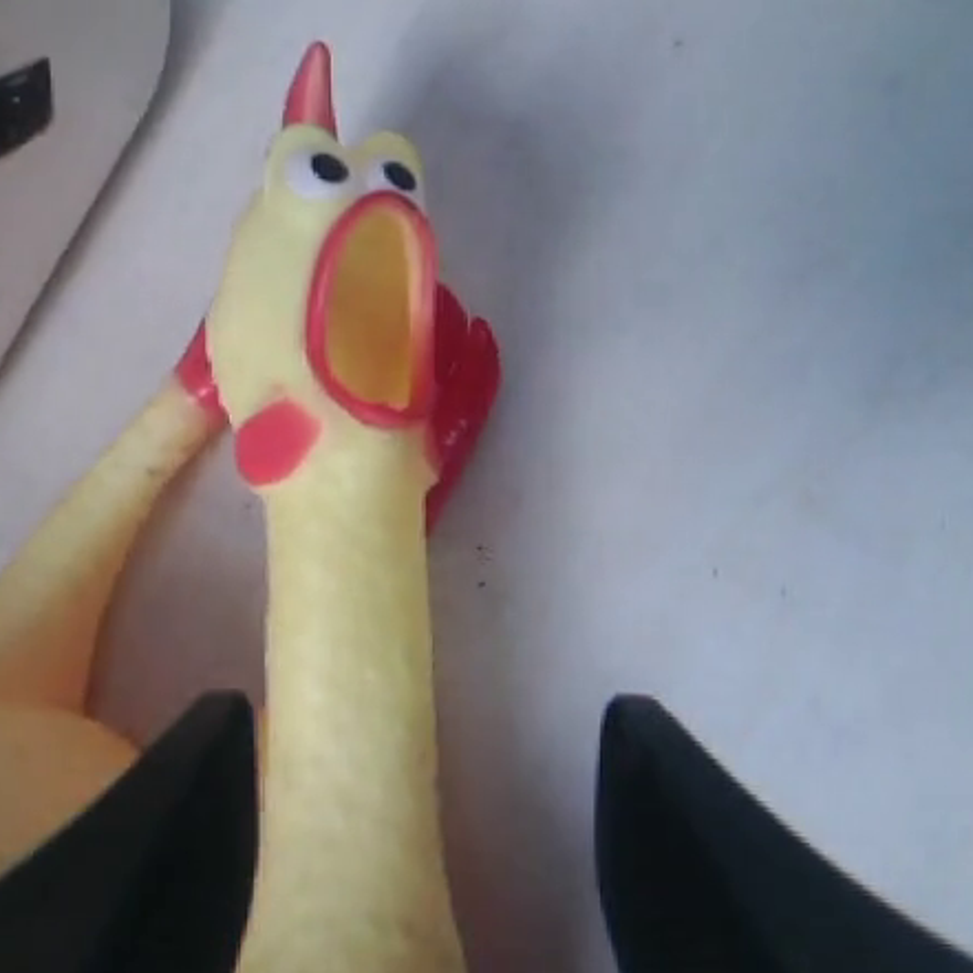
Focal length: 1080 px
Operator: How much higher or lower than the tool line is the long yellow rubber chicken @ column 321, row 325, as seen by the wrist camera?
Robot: up by 3.7 centimetres
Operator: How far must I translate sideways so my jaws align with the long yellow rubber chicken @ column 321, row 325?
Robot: left by 1.6 centimetres
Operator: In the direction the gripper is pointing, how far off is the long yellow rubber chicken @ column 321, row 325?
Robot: 5.6 centimetres
